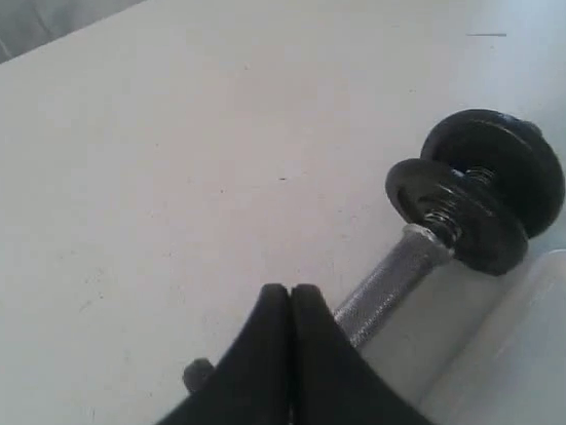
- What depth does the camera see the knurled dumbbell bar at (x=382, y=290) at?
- 0.289 m.
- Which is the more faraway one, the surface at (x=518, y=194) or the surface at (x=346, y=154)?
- The surface at (x=346, y=154).
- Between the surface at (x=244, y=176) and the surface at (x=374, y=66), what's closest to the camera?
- The surface at (x=244, y=176).
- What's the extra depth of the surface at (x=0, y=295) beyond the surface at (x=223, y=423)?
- 0.289 m.
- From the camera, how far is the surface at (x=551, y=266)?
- 0.337 m.
